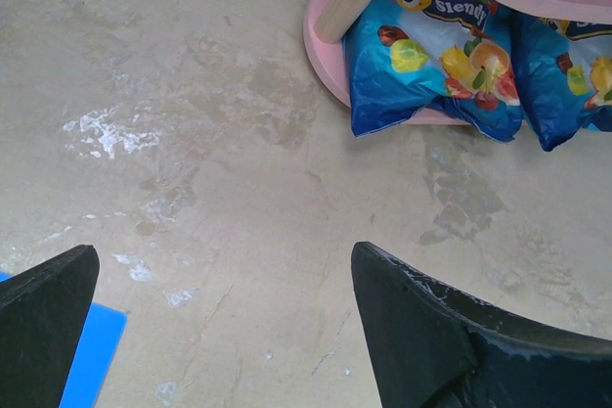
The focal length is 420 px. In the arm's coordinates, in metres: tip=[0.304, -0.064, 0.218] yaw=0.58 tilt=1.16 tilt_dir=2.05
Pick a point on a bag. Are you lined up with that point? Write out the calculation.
Bag: pixel (425, 39)
Where the gripper would land if lowered straight down: (173, 289)
Gap right in the picture ~ 0.208 m
Gap up in the picture ~ 0.220 m
Picture right, in the arm's axes = (cos(yaw), sin(yaw)) = (cos(0.58), sin(0.58)) = (0.836, 0.548)
Picture up, in the arm's axes = (-sin(yaw), cos(yaw)) = (-0.548, 0.836)
Move = gap right * picture right + gap up * picture up = 0.208 * (0.836, 0.548) + 0.220 * (-0.548, 0.836) = (0.053, 0.298) m
Goal = tip + move = (0.304, -0.064) + (0.053, 0.298) = (0.357, 0.234) m
Length of the move = sqrt(0.053**2 + 0.298**2) = 0.303 m
Lined up (within 0.02 m)? 0.303 >= 0.02, so no
